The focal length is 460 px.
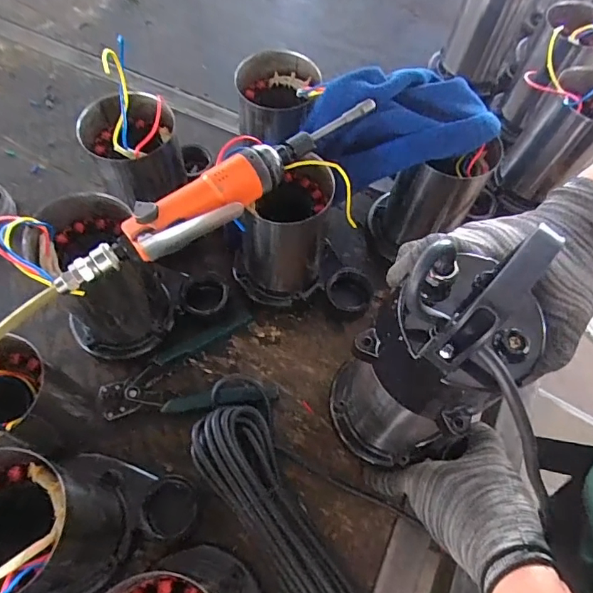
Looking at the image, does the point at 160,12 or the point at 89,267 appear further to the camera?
the point at 160,12

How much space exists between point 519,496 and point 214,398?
0.29 meters

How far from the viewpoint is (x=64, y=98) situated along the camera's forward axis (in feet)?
2.29

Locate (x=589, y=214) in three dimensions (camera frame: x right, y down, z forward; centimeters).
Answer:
(20.3, -5.7, 31.9)

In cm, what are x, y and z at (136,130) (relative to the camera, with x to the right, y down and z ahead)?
(-17.2, -17.9, 49.6)

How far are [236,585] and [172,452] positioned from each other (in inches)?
5.48

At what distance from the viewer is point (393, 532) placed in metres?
0.45

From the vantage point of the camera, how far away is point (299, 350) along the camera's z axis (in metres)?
0.54

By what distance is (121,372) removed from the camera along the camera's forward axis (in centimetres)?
51.2

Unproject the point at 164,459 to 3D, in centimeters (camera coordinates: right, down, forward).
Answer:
(-13.5, 16.7, 47.2)

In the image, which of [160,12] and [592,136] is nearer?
[592,136]

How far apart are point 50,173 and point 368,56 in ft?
1.82

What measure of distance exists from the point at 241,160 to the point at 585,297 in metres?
0.27

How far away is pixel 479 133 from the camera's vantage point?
45.0cm

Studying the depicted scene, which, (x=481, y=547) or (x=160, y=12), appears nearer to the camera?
(x=481, y=547)

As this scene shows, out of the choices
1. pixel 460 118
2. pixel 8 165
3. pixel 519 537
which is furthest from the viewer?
pixel 8 165

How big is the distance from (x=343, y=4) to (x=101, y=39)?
43.5cm

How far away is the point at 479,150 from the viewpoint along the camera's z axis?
470 millimetres

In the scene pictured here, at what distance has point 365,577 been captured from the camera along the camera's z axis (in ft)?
1.42

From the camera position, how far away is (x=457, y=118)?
44.1cm

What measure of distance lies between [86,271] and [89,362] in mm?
208

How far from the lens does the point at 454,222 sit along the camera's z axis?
0.53 m

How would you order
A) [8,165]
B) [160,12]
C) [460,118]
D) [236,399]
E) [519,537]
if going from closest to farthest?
[519,537]
[460,118]
[236,399]
[8,165]
[160,12]
